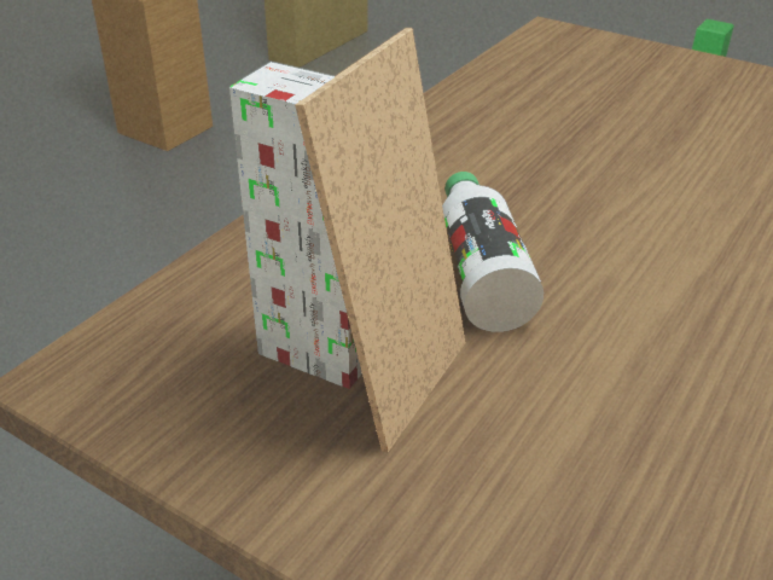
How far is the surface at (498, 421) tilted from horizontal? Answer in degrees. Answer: 0
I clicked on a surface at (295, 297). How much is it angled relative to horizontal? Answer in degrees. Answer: 90
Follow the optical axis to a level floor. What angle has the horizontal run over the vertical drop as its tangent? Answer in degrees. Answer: 53
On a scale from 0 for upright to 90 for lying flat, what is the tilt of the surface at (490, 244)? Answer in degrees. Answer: 79
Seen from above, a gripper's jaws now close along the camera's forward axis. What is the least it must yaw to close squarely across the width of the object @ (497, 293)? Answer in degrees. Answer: 83
